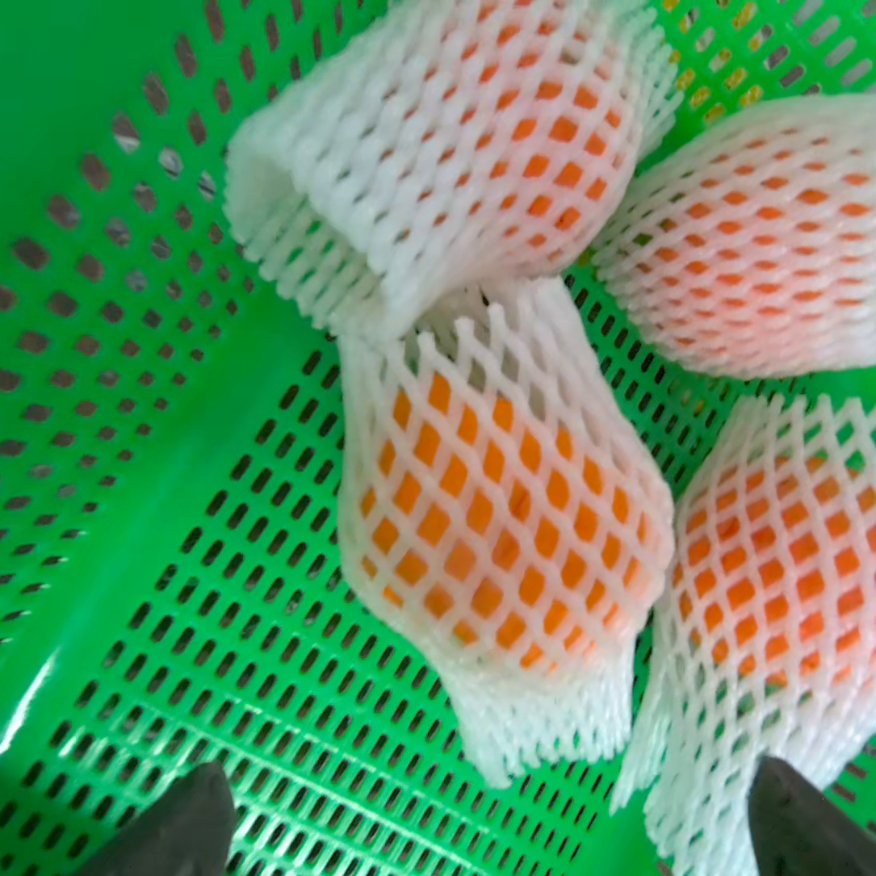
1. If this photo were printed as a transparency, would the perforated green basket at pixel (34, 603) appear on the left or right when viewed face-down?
Right
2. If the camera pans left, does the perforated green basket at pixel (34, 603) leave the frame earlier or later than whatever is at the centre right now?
Later
